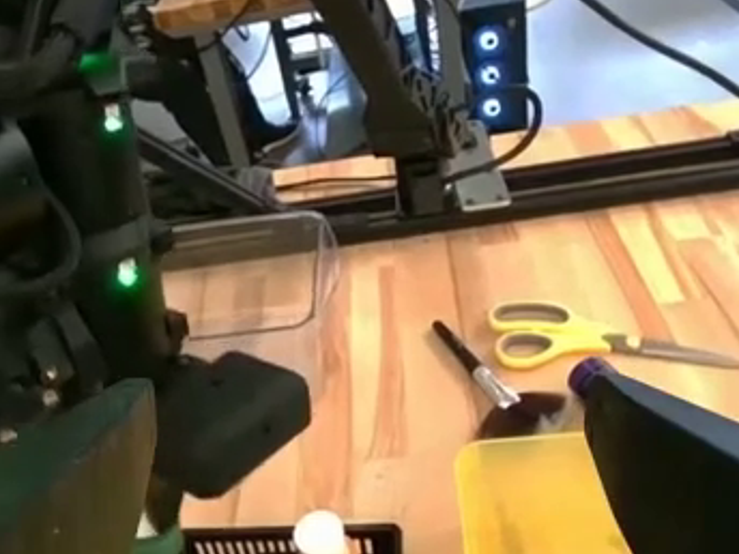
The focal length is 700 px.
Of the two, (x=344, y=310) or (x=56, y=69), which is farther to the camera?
(x=344, y=310)

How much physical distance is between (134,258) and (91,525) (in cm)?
19.2

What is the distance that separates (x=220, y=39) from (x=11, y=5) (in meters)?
1.563

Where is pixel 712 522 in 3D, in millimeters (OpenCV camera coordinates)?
(39, 28, 82)

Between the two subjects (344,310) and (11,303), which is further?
(344,310)

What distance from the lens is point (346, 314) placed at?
2.166ft

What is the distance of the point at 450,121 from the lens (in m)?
0.670

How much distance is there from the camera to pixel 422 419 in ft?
1.804

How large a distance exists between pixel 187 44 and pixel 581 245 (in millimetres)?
1348

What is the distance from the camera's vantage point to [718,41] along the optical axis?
2885 mm

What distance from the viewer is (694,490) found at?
8.5cm

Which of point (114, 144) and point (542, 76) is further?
point (542, 76)

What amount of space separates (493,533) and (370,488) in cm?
9.3

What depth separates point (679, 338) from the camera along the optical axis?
1.899 feet

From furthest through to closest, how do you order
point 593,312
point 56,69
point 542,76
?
point 542,76 > point 593,312 > point 56,69

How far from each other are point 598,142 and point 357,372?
0.413 m

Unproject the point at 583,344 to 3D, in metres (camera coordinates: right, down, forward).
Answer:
(0.172, 0.055, 0.578)

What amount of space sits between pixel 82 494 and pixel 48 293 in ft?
0.556

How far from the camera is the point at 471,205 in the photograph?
0.732 metres

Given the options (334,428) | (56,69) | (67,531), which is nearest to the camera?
(67,531)

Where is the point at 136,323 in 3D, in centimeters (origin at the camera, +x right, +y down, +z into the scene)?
(-9.1, 1.8, 26.6)

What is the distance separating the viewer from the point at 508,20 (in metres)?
2.255

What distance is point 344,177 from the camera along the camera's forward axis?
0.840 metres
